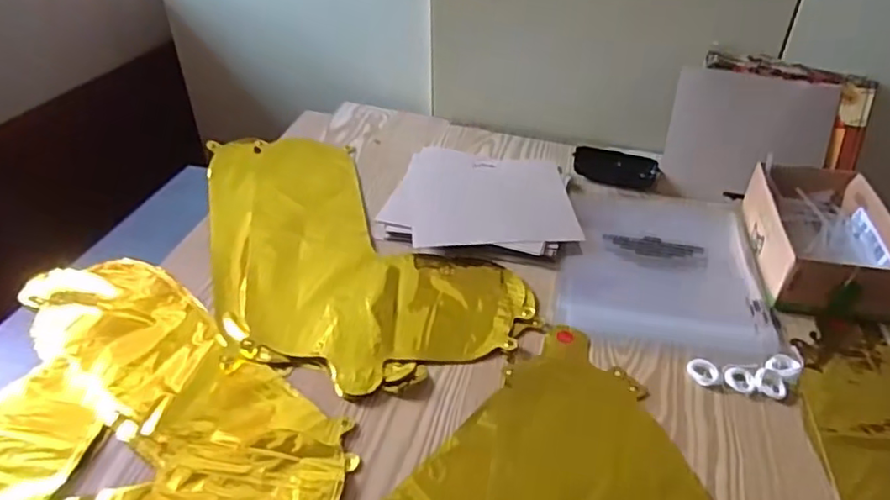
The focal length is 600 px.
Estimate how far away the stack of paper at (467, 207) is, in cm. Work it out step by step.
Endpoints: (375, 219), (582, 228)
Actual size ≈ 25.0 cm
Apparent size = sqrt((582 - 375)^2 + (228 - 219)^2) = 207 px
Distance from the camera = focal length * actual size / apparent size = 600 * 25.0 / 207 = 72.5 cm
